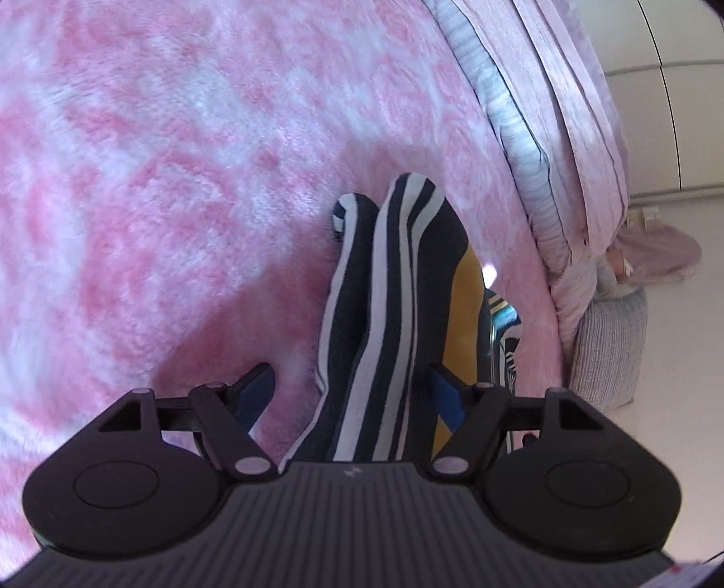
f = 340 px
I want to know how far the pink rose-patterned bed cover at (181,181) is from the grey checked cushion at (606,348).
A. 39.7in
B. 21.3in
A
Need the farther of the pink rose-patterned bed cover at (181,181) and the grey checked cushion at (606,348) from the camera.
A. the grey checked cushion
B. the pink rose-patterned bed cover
A
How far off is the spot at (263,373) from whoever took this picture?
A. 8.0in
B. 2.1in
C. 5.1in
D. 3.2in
C
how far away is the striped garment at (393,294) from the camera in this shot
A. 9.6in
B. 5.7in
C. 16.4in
B
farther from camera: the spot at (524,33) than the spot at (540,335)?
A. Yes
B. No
B
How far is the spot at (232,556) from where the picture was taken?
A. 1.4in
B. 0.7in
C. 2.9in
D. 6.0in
A
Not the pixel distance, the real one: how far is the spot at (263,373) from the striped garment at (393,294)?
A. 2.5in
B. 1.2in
A
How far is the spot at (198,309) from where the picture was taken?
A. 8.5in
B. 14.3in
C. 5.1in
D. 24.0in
C
